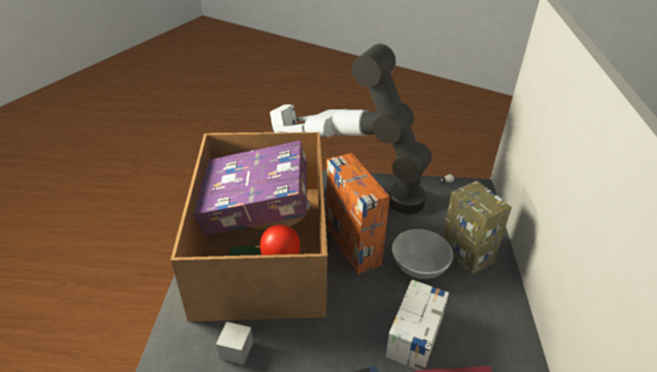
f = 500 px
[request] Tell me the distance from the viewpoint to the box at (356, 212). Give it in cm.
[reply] 94.0 centimeters.
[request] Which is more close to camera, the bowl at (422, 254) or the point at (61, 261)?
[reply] The bowl at (422, 254).
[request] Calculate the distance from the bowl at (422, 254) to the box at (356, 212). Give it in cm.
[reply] 21.6 centimeters.
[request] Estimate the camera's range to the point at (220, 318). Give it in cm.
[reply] 93.0 centimeters.
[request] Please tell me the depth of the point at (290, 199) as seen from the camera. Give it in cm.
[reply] 93.1 centimeters.
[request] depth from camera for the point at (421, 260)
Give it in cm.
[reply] 105.1 centimeters.
